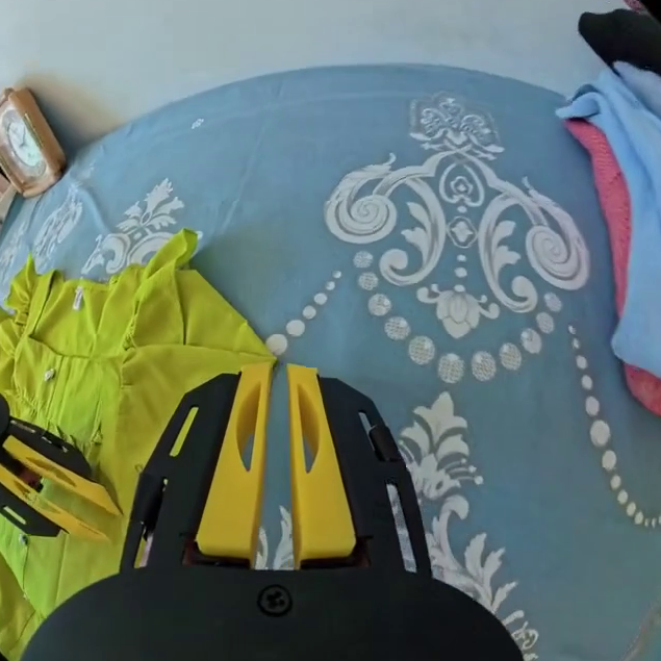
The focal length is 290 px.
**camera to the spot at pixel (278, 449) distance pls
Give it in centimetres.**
19.2 cm.

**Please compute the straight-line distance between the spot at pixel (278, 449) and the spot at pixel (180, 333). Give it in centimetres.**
13.0 cm.

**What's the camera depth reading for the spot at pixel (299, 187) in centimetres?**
27.7 cm.

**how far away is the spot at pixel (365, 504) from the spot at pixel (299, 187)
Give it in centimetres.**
28.5 cm.

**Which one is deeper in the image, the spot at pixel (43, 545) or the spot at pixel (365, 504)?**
The spot at pixel (43, 545).

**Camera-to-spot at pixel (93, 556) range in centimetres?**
17.4 cm.

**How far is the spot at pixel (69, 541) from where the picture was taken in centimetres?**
18.2 cm.

